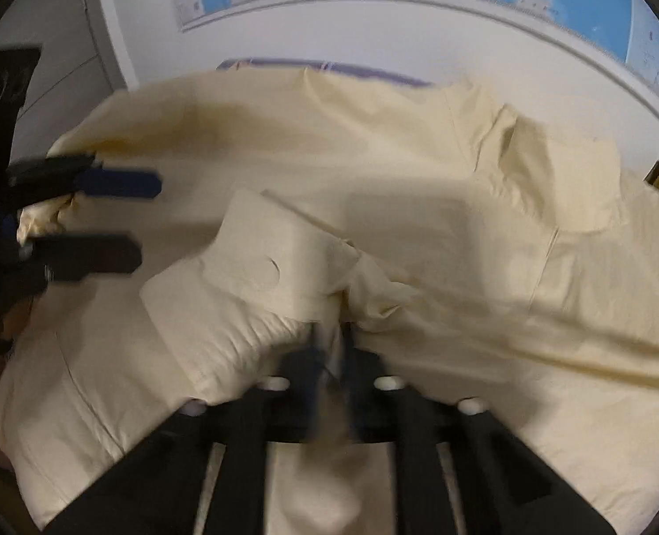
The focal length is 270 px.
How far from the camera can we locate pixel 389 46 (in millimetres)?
204

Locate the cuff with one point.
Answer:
(257, 265)

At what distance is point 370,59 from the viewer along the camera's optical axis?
0.228 meters

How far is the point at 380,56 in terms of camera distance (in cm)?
22.0

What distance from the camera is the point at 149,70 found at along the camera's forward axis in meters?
0.581

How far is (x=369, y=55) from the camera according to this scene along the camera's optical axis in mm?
226

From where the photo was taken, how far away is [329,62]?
0.857 ft

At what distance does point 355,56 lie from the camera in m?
0.236

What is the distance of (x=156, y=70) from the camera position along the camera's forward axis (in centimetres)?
55.8

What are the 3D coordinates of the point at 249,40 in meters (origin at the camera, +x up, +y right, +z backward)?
(0.358, -0.126, -0.304)

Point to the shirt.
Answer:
(416, 164)
